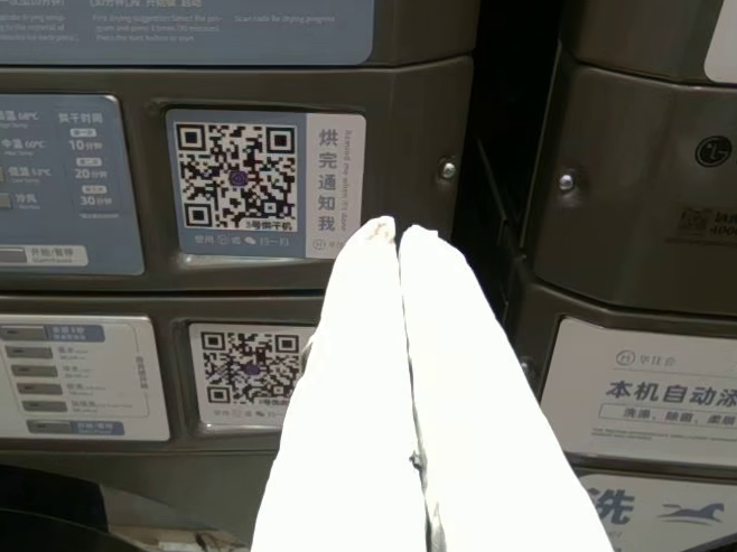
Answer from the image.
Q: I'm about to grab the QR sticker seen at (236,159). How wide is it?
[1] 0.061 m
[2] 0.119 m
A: [1] 0.061 m
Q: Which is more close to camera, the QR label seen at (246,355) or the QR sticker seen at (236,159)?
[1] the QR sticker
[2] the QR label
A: [1] the QR sticker
